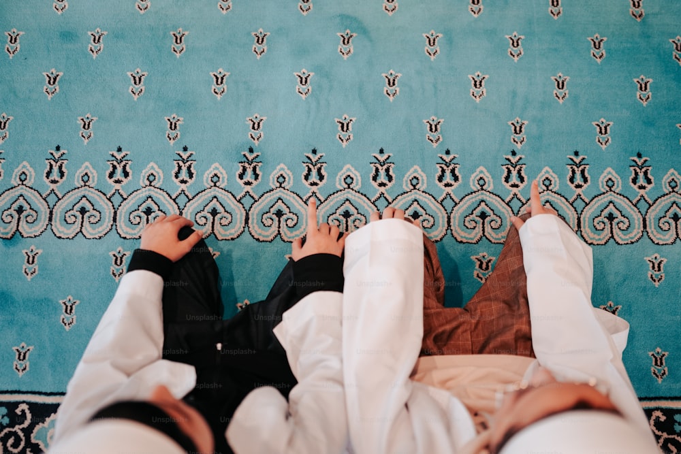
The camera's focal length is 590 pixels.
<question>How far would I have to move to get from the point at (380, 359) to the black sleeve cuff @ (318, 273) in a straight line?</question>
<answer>0.207 m</answer>
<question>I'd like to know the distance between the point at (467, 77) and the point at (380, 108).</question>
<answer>0.207 m</answer>
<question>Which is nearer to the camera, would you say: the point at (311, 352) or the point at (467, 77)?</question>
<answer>the point at (311, 352)</answer>
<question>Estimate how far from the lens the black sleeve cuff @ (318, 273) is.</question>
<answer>1.013 m</answer>
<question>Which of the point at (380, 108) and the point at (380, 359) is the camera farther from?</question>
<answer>the point at (380, 108)</answer>
